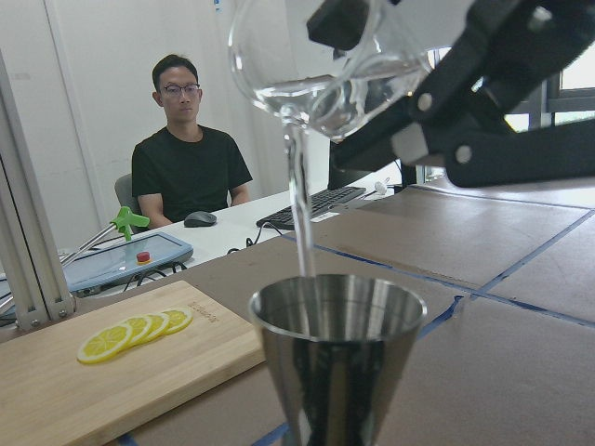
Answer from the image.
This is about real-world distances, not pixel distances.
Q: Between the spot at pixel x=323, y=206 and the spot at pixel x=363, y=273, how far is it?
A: 0.712 m
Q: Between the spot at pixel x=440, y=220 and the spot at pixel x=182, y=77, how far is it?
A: 1.314 m
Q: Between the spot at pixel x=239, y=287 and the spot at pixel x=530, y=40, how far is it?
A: 0.542 m
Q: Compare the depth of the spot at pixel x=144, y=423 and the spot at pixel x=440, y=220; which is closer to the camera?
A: The nearer one is the spot at pixel x=144, y=423.
